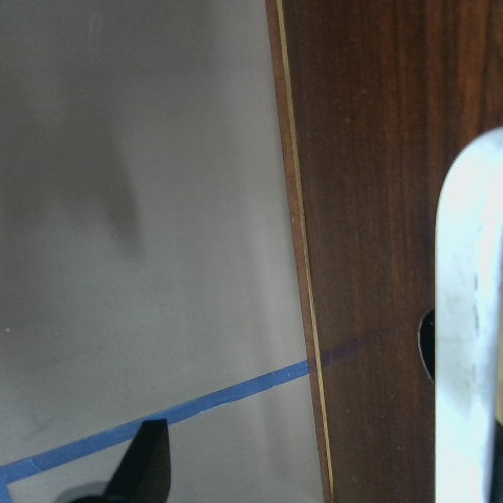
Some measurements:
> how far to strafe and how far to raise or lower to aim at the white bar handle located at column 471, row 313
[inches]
right: 1.2; up: 2.0
